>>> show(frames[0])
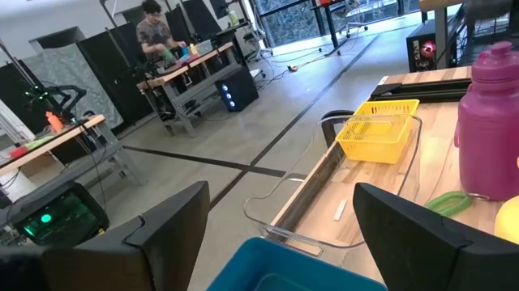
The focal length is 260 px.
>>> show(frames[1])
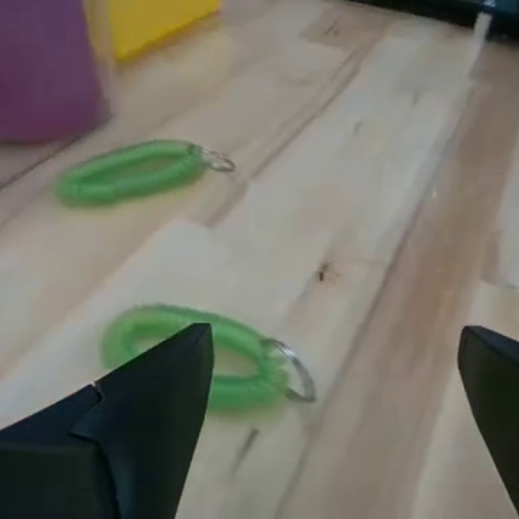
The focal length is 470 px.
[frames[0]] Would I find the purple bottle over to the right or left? Right
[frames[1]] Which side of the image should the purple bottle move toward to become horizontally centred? Right
